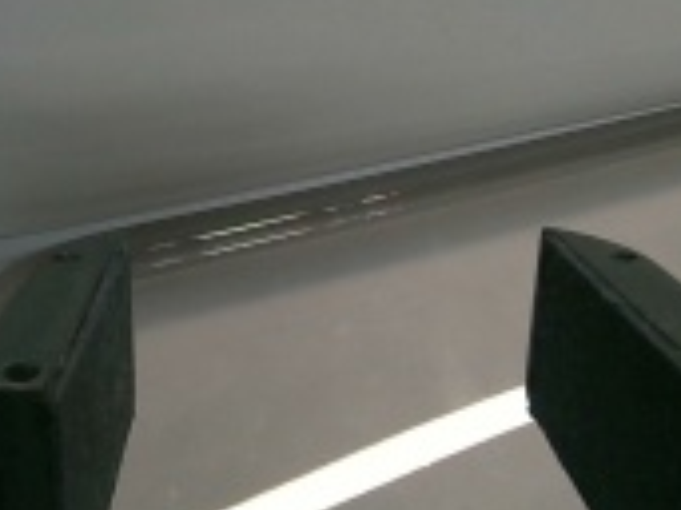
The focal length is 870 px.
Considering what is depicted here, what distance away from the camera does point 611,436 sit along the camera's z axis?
0.09 metres

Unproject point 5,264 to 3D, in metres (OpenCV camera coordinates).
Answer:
(-0.061, 0.002, 0.151)

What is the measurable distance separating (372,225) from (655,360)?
10.8 centimetres

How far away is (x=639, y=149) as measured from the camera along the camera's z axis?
0.22 m

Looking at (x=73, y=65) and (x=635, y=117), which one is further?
(x=635, y=117)

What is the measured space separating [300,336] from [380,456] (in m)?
0.03

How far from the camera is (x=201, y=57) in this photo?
132mm

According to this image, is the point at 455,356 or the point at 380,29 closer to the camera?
the point at 380,29

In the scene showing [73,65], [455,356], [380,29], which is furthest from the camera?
[455,356]

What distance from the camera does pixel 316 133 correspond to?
0.17 m

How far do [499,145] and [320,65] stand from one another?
70 mm

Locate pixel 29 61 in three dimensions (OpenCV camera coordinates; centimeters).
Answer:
(-4.4, -2.8, 11.8)

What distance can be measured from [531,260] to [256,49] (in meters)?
0.08

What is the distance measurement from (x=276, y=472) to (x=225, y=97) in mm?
63

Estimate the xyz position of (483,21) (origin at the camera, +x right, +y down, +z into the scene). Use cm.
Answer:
(2.5, -4.2, 15.9)

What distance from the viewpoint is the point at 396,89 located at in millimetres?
166

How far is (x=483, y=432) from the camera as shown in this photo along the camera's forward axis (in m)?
0.16

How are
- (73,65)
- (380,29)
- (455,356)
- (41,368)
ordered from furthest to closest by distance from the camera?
(455,356) > (380,29) > (73,65) > (41,368)

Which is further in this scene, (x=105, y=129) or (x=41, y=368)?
(x=105, y=129)

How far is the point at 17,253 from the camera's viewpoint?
0.15 metres

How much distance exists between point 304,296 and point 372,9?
2.20 inches

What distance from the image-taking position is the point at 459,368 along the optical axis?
6.60 inches

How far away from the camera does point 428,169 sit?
19.5 cm
